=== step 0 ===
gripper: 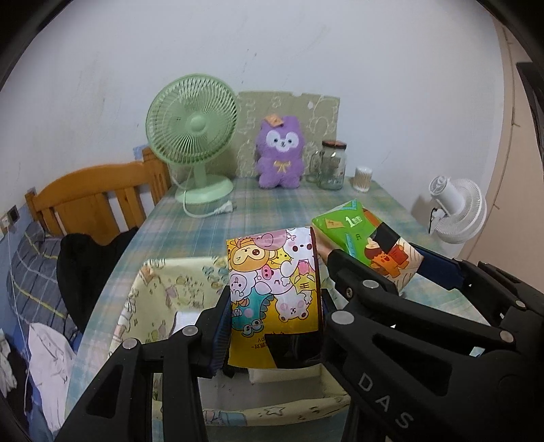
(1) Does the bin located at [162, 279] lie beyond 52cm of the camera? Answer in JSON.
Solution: {"answer": false}
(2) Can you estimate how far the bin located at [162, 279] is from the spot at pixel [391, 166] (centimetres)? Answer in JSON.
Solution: {"answer_cm": 81.5}
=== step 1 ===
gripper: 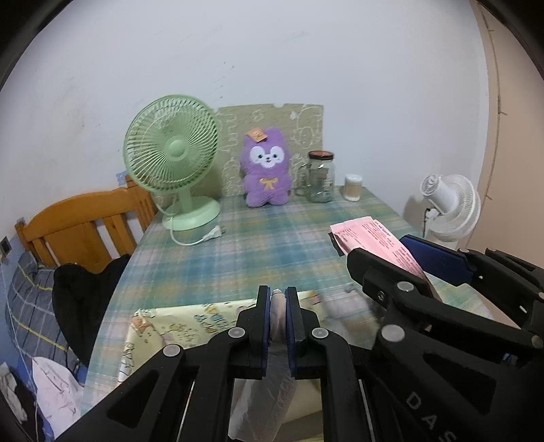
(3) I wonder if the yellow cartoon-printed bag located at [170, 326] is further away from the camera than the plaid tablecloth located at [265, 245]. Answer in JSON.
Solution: {"answer": false}
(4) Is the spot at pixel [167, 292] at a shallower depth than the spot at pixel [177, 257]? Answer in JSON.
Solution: {"answer": true}
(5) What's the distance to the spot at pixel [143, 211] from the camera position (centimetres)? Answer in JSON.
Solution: {"answer_cm": 58.1}
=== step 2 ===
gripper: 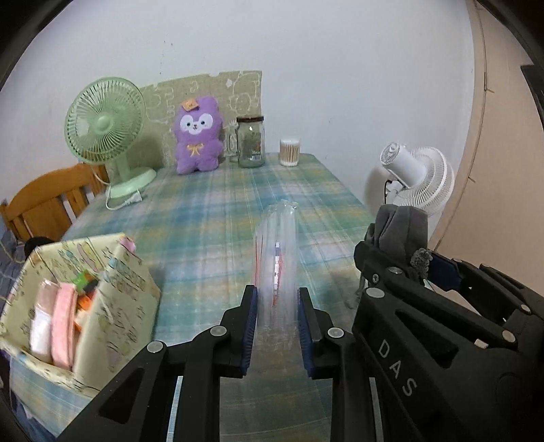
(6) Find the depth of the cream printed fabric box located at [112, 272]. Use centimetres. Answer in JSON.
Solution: {"answer_cm": 13.4}
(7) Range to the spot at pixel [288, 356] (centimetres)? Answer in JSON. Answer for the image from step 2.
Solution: {"answer_cm": 18.3}
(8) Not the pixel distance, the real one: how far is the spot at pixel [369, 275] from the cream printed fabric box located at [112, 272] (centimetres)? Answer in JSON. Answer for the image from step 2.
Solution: {"answer_cm": 18.7}
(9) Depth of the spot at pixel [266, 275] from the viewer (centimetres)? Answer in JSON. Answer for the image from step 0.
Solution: {"answer_cm": 10.4}
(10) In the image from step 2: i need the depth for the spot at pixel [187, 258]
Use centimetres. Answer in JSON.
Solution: {"answer_cm": 28.4}
